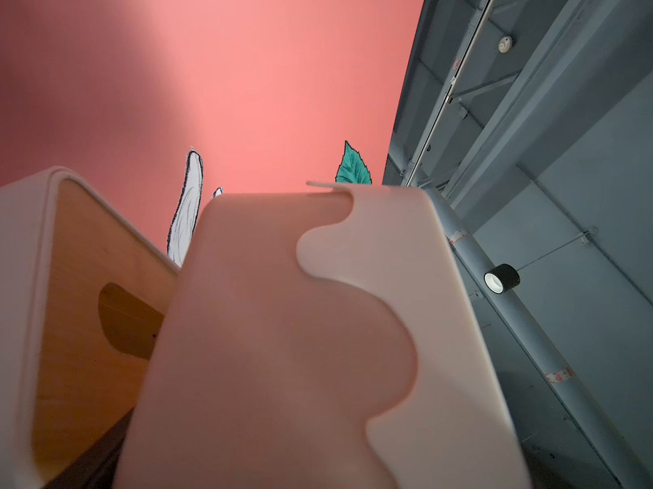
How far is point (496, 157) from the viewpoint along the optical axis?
226.1 centimetres

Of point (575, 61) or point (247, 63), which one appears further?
point (575, 61)

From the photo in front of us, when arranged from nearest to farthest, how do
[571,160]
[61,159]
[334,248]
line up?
[334,248]
[61,159]
[571,160]

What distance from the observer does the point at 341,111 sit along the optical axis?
491 mm

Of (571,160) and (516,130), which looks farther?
(571,160)

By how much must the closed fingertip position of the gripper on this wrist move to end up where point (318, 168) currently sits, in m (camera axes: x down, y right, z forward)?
(-0.198, -0.013, 0.476)

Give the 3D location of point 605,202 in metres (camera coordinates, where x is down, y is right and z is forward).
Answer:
(-0.278, 1.945, 2.095)

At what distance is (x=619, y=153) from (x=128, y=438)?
2.789 metres

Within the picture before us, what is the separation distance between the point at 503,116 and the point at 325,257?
2.491 m

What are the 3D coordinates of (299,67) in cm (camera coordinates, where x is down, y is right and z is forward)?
(-23.9, -4.0, 38.8)

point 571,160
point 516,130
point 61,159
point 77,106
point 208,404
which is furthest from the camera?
point 571,160

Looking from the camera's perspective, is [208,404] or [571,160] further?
[571,160]

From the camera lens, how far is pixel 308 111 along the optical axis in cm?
45.3

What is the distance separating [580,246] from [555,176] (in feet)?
1.791

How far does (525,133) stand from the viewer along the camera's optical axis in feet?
7.000

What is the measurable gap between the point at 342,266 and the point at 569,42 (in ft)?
7.439

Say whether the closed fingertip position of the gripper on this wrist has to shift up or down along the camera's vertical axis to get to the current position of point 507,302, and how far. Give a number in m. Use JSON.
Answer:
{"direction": "down", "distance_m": 0.344}

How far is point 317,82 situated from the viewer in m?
0.420

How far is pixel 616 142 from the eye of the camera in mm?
1954

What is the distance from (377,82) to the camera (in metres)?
0.482

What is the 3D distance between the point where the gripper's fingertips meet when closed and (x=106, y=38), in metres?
0.360

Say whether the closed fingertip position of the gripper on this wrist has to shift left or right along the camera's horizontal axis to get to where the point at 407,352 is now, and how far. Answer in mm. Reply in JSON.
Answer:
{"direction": "right", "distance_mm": 28}

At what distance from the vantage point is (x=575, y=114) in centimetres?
207.6

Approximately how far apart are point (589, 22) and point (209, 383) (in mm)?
2261

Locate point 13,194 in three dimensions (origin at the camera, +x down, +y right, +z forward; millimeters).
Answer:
(-19, -130, 102)

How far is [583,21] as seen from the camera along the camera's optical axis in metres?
1.515

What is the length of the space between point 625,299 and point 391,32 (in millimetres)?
2711
